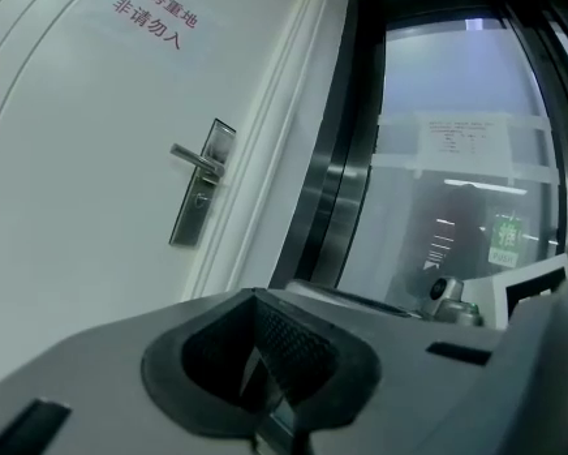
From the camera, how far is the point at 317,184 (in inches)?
26.11

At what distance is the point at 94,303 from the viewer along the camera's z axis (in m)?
0.306

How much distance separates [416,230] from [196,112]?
2.328ft

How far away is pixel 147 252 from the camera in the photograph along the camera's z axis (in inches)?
14.97

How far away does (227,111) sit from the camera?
17.03 inches

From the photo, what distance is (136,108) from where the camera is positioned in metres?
0.277

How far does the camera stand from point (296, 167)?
640 millimetres

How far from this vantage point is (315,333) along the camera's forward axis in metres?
0.076

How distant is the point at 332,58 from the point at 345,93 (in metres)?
0.219

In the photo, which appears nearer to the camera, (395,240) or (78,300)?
(78,300)

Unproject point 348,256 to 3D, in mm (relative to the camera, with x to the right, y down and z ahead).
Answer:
(221, 100, 681)

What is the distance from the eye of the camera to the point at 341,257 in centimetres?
68.5

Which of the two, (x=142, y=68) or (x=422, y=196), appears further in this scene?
(x=422, y=196)

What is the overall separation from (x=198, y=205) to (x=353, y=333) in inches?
17.31

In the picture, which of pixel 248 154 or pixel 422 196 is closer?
pixel 248 154

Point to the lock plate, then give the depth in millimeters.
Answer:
(197, 200), 431 millimeters

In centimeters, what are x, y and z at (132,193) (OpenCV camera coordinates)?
(-30.8, -6.2, 32.4)

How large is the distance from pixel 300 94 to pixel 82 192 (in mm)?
638
